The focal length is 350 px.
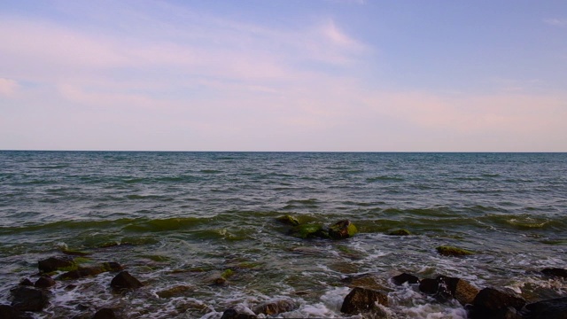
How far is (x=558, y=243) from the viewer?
13859mm

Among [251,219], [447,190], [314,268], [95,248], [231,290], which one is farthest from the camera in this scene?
[447,190]

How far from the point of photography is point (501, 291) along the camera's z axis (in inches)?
326

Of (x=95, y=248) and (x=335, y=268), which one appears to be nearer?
(x=335, y=268)

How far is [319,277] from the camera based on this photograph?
9.72 meters

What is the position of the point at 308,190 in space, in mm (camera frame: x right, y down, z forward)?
(2025, 2522, 28422)

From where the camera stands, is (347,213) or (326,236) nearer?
(326,236)

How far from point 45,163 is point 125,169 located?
21686 mm

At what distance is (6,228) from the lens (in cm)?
1504

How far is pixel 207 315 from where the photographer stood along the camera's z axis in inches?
297

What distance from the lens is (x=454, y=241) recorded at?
1415 cm

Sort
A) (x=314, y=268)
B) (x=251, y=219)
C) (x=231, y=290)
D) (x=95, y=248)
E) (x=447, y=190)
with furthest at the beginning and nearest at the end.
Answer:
(x=447, y=190)
(x=251, y=219)
(x=95, y=248)
(x=314, y=268)
(x=231, y=290)

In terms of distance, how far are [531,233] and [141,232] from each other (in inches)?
665

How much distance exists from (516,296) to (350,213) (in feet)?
36.5

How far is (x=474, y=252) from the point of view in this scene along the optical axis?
12.5 m

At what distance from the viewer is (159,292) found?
28.4ft

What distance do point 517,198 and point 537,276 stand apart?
60.8 ft

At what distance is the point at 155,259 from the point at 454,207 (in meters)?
17.3

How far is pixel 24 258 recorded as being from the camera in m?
11.4

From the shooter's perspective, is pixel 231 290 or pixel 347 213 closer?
pixel 231 290

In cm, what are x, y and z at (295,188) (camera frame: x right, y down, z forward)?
(101, 244, 3005)

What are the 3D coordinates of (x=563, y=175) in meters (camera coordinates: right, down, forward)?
(36.34, 2.12, 45.94)

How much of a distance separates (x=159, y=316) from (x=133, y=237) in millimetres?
7633
